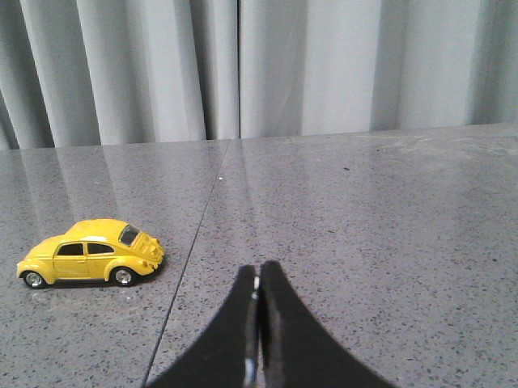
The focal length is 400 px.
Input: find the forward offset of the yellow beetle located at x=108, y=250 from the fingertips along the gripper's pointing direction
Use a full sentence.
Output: The yellow beetle located at x=108, y=250 lies ahead of the gripper tips, along the gripper axis, by 161 millimetres.
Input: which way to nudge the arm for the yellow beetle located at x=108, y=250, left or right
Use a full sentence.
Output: With the gripper as reference, the yellow beetle located at x=108, y=250 sits to the left.
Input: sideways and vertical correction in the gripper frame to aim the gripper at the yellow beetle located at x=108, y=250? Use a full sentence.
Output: The in-plane displacement from the gripper axis to the yellow beetle located at x=108, y=250 amounts to 113 millimetres to the left and 78 millimetres down.
